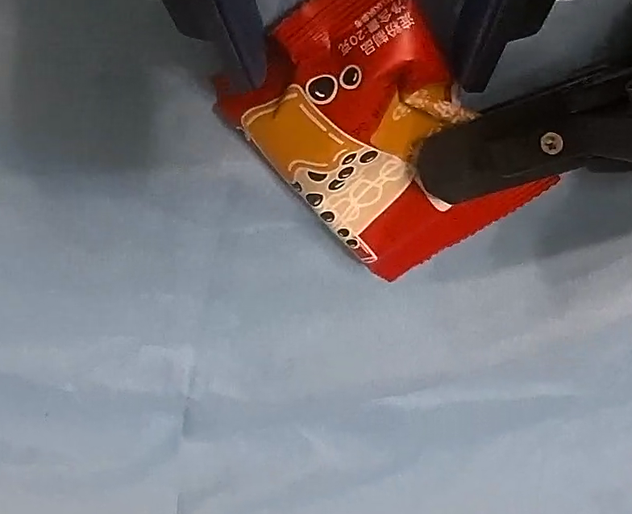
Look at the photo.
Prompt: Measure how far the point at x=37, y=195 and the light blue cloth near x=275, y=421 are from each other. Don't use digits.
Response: six inches

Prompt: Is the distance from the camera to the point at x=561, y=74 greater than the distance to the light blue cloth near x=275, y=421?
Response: nope

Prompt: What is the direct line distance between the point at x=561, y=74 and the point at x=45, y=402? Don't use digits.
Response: ten inches

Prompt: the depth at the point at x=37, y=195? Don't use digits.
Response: five inches

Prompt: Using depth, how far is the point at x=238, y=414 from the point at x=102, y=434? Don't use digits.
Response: three inches

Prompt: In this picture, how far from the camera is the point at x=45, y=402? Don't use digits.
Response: eight inches

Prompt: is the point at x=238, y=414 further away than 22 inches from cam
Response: nope

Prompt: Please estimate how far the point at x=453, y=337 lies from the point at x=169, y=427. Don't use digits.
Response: six inches

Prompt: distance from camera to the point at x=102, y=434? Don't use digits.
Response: nine inches

